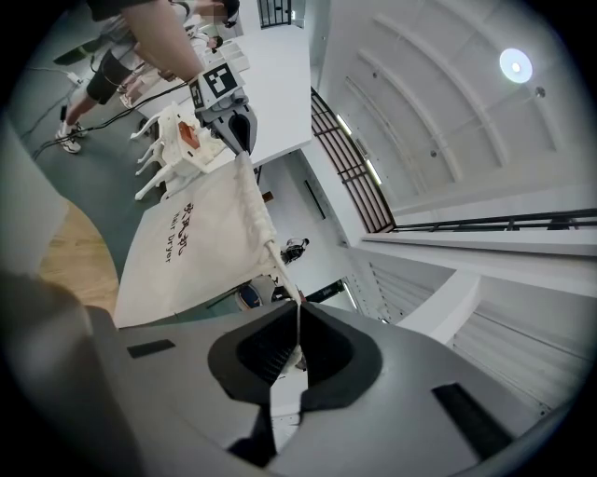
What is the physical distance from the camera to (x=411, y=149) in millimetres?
3490

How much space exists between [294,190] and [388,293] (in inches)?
144.29

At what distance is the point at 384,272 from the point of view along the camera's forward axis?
2532mm

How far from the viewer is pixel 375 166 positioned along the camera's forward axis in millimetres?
5349

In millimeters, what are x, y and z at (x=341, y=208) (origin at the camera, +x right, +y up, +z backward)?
(877, 536, -2935)

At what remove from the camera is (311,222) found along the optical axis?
4.19 m

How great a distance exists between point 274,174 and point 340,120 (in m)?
4.36

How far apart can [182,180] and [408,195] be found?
21.183 feet

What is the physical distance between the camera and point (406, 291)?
6.519 ft

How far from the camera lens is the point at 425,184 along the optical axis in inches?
143.70

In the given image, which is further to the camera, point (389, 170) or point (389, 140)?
point (389, 170)

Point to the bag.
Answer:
(201,246)

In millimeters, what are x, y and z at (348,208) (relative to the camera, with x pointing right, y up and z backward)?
(1025, 541, -2940)

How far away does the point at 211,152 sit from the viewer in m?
1.38

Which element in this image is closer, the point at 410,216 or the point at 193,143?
the point at 193,143

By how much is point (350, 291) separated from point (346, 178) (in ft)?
13.52

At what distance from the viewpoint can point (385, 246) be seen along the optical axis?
201.4cm

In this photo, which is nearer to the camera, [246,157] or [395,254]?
[246,157]
